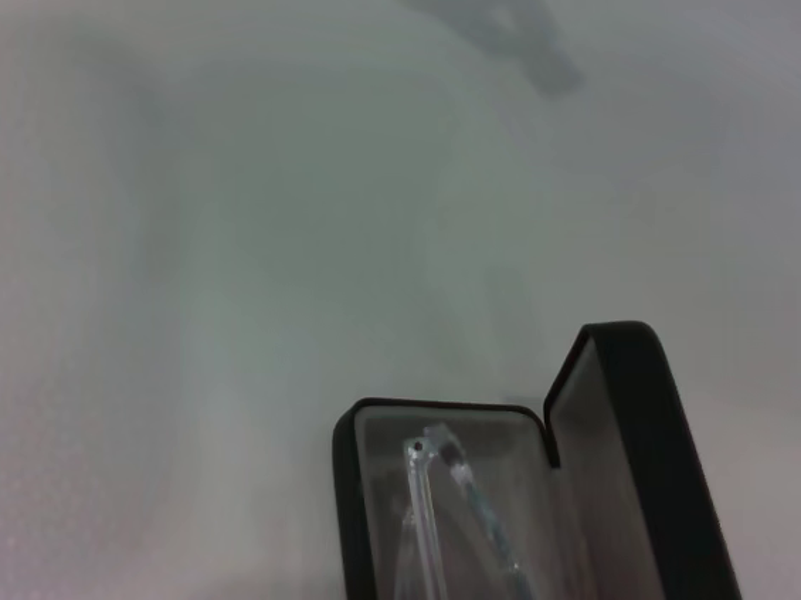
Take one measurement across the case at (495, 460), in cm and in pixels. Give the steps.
Real size ≈ 9.0 cm
Edges: (333, 460), (698, 460)
Size in pixels = 698 - 333 = 365 px
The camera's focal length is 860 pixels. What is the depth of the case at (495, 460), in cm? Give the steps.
Distance = focal length · real size / size in pixels = 860 · 9.0 / 365 = 21.2 cm
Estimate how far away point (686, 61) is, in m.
0.402
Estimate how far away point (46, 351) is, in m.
0.212
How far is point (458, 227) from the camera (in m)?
0.293
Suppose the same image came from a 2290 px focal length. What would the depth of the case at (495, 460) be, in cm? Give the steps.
Distance = focal length · real size / size in pixels = 2290 · 9.0 / 365 = 56.5 cm
